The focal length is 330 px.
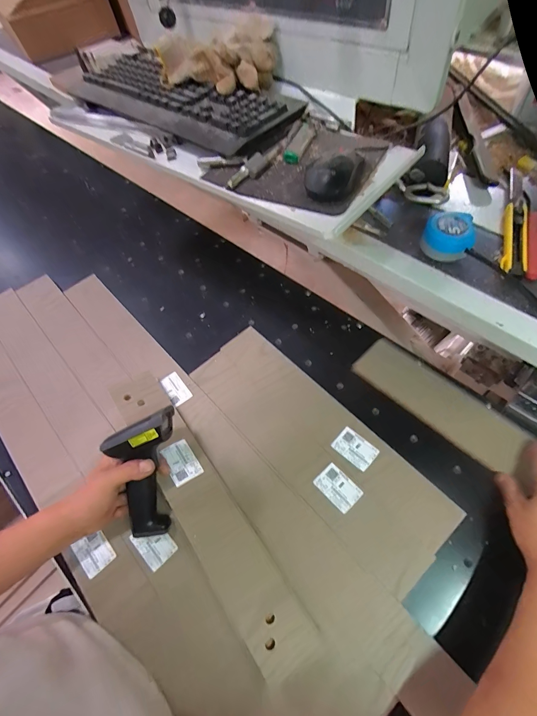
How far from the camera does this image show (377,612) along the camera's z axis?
34.7 cm

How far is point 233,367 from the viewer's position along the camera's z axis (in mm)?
567

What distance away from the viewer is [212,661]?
1.121 ft

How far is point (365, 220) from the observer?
541 mm

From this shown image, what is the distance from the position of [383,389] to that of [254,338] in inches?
9.20

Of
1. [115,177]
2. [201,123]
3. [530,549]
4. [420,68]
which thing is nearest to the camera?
[530,549]

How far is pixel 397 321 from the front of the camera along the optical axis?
1.016m

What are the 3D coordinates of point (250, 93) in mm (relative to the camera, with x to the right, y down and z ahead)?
(-22, -381, 542)

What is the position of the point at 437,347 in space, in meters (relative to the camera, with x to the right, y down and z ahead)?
(0.625, -0.024, 1.185)

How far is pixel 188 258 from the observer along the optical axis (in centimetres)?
74.6

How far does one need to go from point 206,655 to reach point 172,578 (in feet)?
0.308

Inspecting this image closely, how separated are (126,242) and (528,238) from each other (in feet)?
2.520

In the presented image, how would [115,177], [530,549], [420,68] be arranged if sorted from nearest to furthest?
[530,549] < [420,68] < [115,177]

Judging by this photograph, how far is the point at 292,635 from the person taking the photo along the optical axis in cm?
33.8

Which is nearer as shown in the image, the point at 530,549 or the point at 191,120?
the point at 530,549

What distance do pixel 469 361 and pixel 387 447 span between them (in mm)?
427

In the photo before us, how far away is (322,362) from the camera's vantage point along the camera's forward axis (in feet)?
1.858

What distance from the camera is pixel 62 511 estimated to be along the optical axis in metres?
0.391

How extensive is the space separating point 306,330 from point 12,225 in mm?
875

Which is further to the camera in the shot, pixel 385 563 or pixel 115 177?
pixel 115 177

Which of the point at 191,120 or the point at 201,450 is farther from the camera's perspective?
the point at 191,120

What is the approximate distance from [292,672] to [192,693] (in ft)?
0.366

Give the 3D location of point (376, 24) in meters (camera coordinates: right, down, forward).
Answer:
(0.133, -0.394, 0.441)
